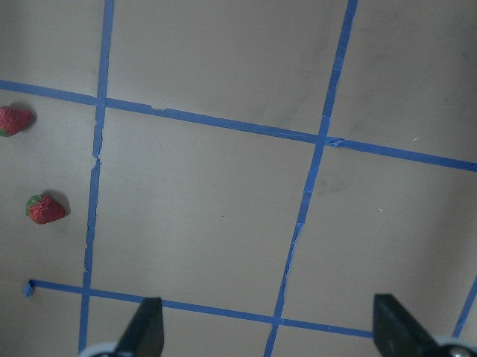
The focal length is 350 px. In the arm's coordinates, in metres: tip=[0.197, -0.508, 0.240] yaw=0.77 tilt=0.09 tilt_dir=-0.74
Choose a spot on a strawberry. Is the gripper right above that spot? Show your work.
Strawberry: pixel (43, 210)
Spot straight below the gripper: (250, 189)
Gap right in the image ≈ -0.227 m
Gap up in the image ≈ -0.011 m
Image right, in the arm's axes = (cos(yaw), sin(yaw)) = (cos(0.77), sin(0.77)) = (0.718, 0.696)
Image up, in the arm's axes = (-sin(yaw), cos(yaw)) = (-0.696, 0.718)
Move = gap right × image right + gap up × image up = -0.227 × (0.718, 0.696) + (-0.011) × (-0.696, 0.718) = (-0.155, -0.166) m
Target = tip + move = (0.197, -0.508) + (-0.155, -0.166) = (0.042, -0.674) m
Distance to move = √((-0.155)² + (-0.166)²) = 0.227 m
Lined up (within 0.02 m)? 0.227 ≥ 0.02, so no
